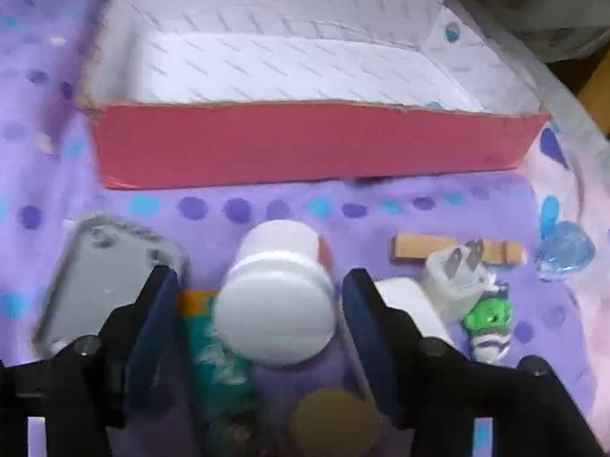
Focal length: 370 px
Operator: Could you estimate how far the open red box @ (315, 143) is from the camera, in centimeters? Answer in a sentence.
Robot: The open red box @ (315, 143) is at a depth of 16.4 centimeters.
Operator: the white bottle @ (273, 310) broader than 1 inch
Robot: Yes
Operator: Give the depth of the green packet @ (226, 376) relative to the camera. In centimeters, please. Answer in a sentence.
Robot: The camera sees the green packet @ (226, 376) at a depth of 11.8 centimeters.
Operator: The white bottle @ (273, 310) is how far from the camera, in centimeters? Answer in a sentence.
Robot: The white bottle @ (273, 310) sits 11.4 centimeters from the camera.
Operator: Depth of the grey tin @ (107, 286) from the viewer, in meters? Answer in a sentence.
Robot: The range from the camera to the grey tin @ (107, 286) is 0.128 meters.
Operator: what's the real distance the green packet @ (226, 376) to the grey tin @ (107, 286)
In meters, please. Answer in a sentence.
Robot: Taking depth into account, the green packet @ (226, 376) and the grey tin @ (107, 286) are 0.056 meters apart.
